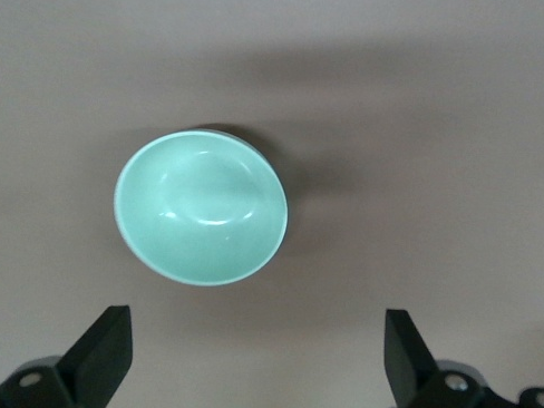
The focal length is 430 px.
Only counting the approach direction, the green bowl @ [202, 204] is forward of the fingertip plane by 224 mm.
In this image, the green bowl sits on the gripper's left.
